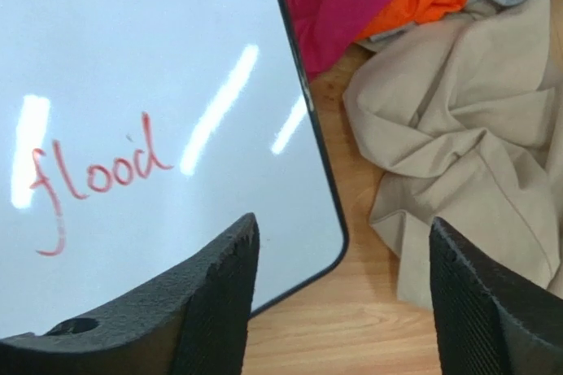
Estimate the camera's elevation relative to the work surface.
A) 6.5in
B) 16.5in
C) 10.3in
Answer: B
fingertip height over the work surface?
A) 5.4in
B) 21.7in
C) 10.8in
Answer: C
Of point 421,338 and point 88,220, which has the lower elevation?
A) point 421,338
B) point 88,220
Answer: A
